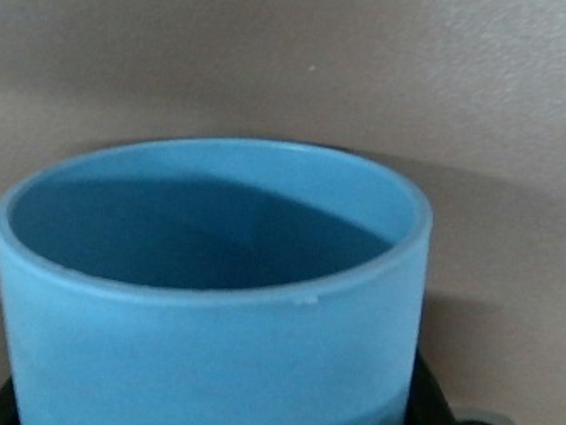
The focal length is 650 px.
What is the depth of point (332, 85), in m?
0.149
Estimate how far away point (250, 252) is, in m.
0.154
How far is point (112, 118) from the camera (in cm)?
15.5
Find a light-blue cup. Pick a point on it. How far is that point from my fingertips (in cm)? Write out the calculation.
Where the fingertips would meet: pixel (227, 361), depth ≈ 16.4 cm
Light-blue cup: pixel (211, 297), depth ≈ 9.1 cm
Ahead = object depth − fingertip depth = 9.1 − 16.4 = -7.3 cm
Right of the fingertips ≈ 0.3 cm
Down from the fingertips ≈ -3.6 cm
Total distance = √(ahead² + right² + down²) = √((-7.3)² + 0.3² + (-3.6)²) = 8.1 cm
